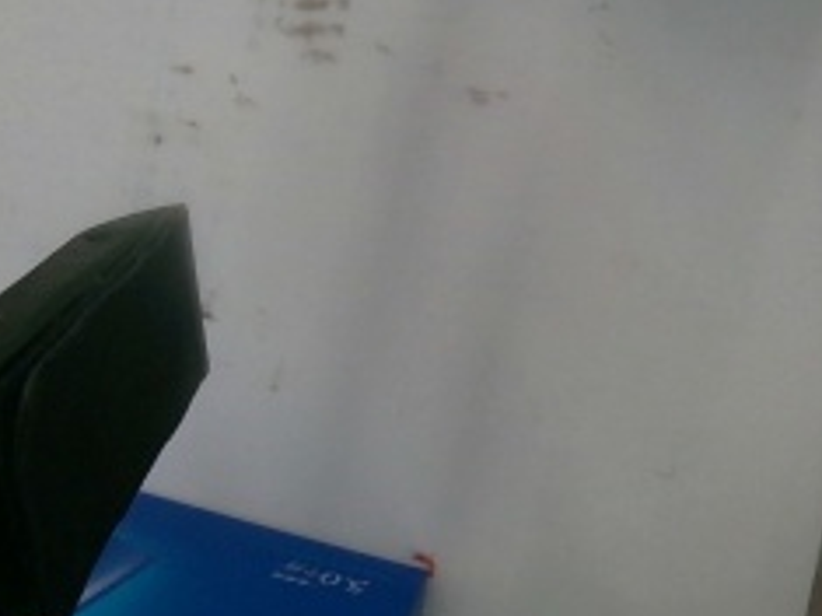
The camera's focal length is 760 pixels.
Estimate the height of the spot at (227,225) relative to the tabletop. Its height is 0.000 m.
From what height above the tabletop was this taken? The camera is at 0.302 m.
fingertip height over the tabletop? The drop is 0.188 m.
